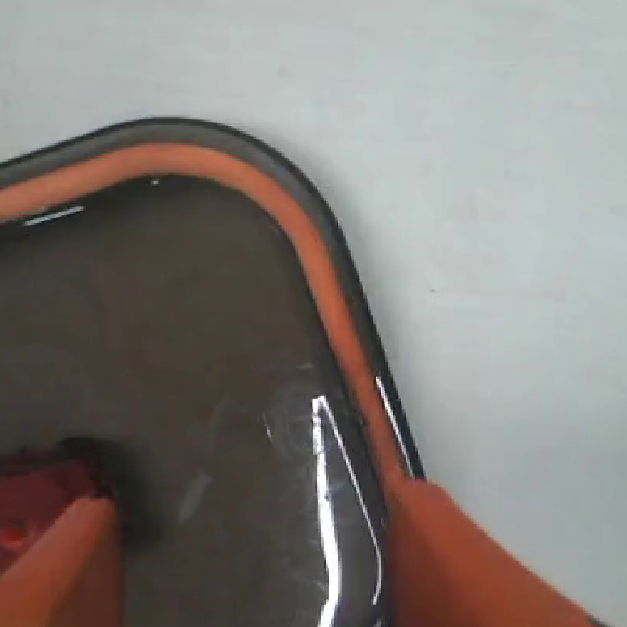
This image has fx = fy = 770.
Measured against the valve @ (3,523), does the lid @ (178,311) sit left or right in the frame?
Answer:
right
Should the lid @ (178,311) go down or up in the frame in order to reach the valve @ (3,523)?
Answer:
down
